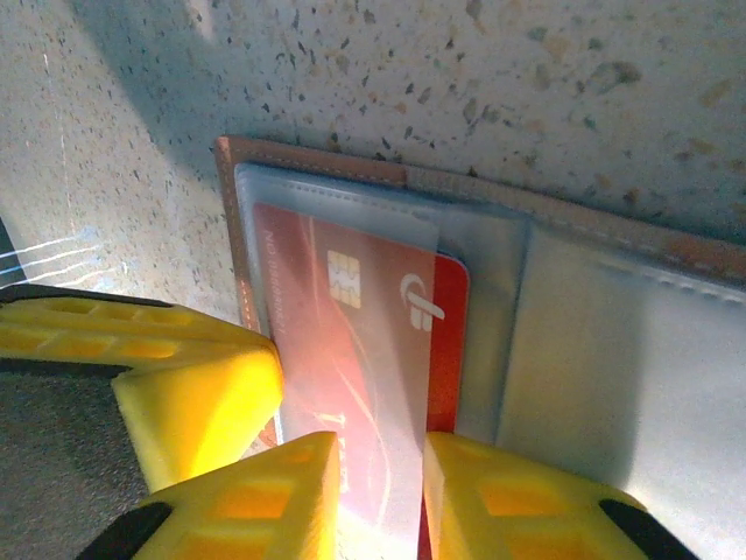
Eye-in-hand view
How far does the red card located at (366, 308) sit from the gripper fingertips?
around 1.2 inches
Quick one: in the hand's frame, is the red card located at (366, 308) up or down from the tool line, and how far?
up: 1.1 inches
